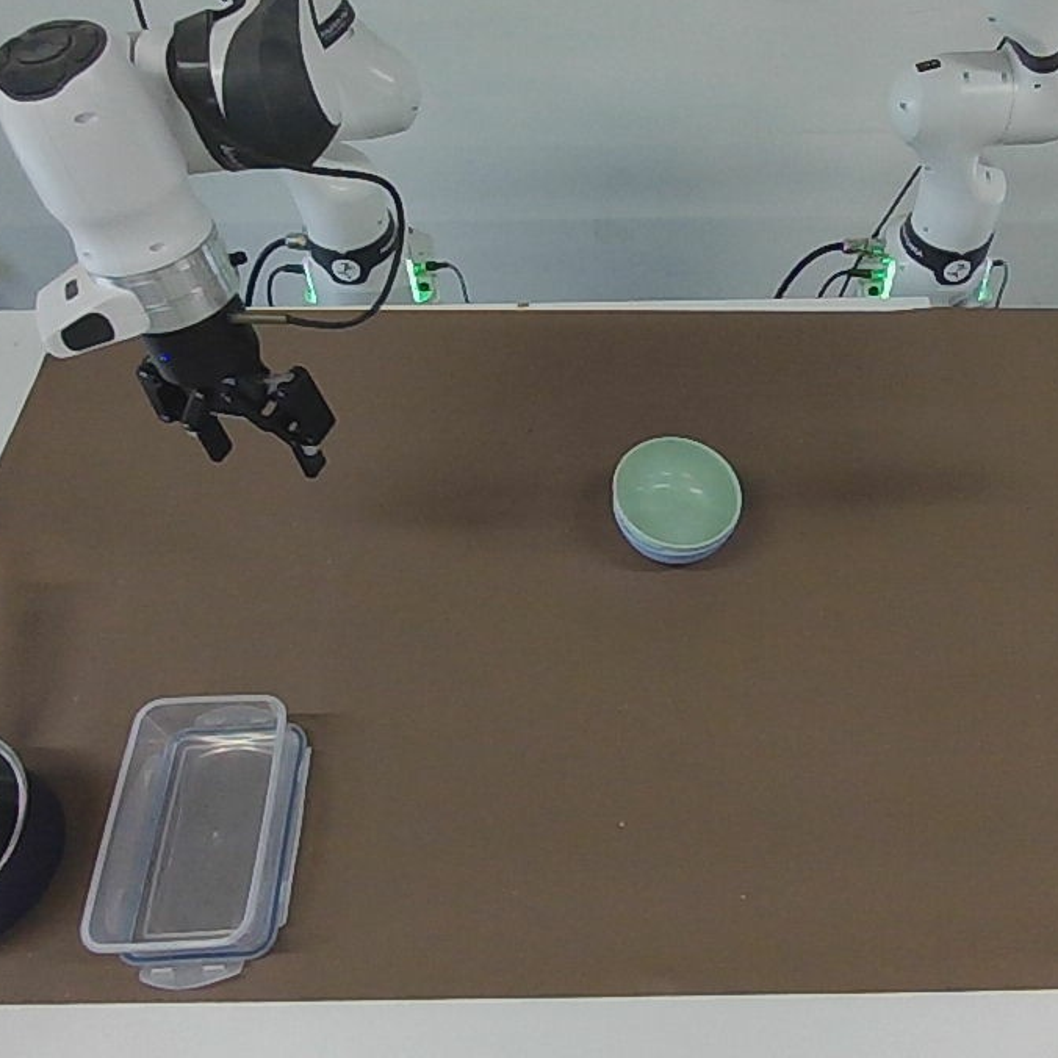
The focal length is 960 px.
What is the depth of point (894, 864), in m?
0.852
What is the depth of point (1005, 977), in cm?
79.3
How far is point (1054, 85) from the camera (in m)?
1.098
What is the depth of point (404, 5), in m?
1.537
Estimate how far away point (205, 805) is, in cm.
86.6
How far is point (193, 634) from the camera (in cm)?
96.7
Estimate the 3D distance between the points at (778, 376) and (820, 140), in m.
0.786
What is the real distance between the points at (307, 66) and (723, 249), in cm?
140.2
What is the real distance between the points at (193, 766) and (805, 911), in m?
0.570
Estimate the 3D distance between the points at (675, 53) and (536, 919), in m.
1.376
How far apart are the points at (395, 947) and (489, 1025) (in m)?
0.102
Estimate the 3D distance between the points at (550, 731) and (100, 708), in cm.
43.0
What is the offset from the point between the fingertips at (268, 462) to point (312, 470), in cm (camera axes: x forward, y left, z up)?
-2.2, -4.4, -0.7
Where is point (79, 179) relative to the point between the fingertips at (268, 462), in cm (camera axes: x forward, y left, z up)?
-23.8, 1.6, 15.8
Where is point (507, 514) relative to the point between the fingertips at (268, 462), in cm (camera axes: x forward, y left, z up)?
25.6, -16.1, -4.8
